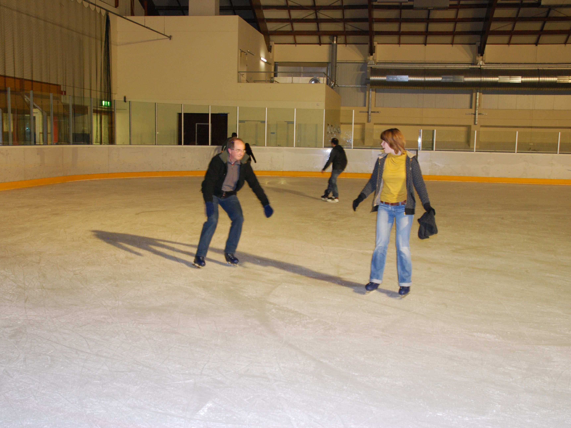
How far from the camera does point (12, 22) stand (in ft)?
56.3

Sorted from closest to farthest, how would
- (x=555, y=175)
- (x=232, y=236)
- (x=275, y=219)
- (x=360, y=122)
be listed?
(x=232, y=236), (x=275, y=219), (x=555, y=175), (x=360, y=122)

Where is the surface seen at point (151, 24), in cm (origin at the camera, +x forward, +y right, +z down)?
(2334, -584, -825)

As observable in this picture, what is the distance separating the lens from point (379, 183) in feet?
15.3

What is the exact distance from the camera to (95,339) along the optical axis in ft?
11.5

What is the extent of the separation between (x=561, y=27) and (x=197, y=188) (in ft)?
72.3

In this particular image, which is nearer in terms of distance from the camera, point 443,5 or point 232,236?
point 232,236

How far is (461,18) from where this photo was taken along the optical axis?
86.9 feet

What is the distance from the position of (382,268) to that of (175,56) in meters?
20.7

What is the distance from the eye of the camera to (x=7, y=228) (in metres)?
7.50

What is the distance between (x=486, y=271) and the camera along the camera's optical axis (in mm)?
5710

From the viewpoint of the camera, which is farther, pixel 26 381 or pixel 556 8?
pixel 556 8

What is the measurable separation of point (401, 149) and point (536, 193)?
11533mm

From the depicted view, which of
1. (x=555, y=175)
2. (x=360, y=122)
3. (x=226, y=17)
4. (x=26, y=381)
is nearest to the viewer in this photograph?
(x=26, y=381)

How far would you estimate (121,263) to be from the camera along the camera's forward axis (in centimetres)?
568

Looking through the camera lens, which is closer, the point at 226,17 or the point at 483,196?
the point at 483,196

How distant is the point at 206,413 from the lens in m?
2.58

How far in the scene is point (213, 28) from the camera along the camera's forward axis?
23.1m

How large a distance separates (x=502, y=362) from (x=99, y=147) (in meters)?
15.3

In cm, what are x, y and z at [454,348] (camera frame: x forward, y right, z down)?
(351, 110, 87)

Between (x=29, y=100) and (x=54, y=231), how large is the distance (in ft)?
24.9

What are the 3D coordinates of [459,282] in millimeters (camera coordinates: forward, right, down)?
(5219, 1683, 663)

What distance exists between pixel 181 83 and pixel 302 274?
19.6 m
